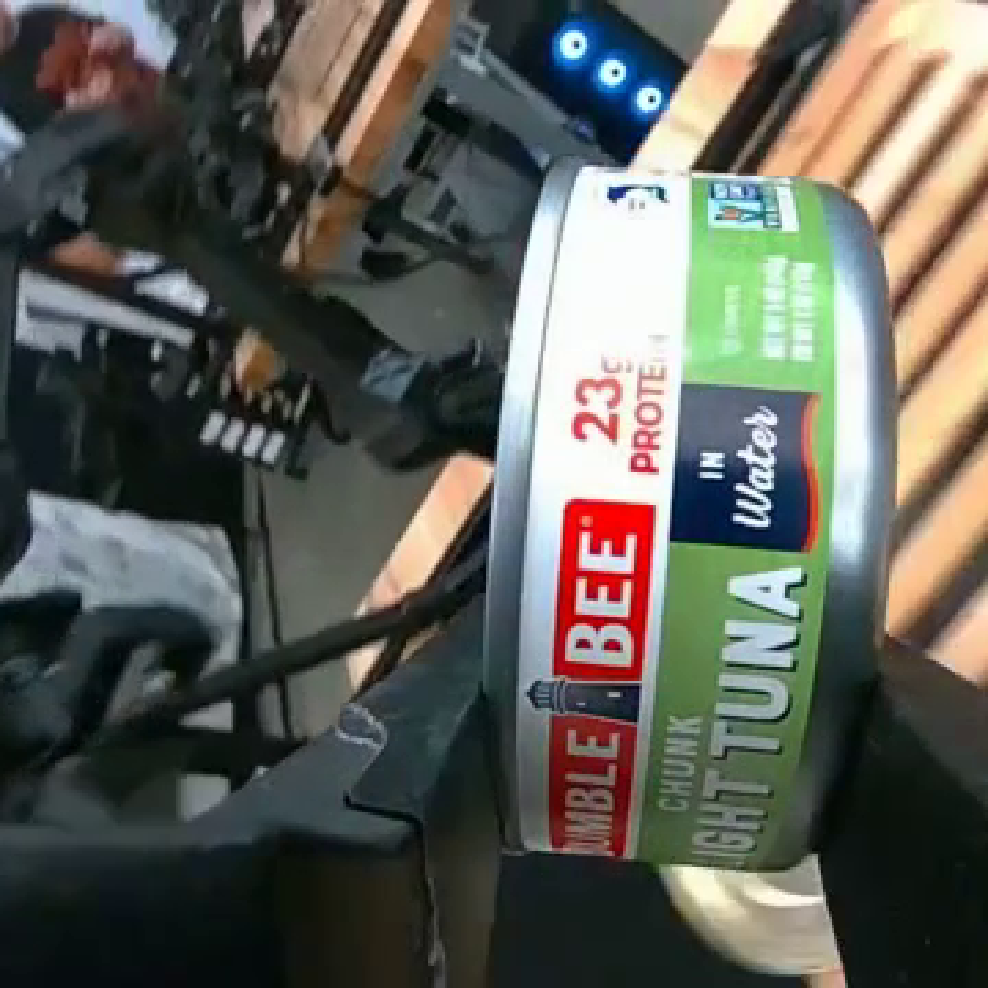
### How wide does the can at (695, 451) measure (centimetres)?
3.6 centimetres.

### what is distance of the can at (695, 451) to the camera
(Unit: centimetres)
8.1 centimetres.

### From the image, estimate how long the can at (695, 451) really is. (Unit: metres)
0.072 metres.

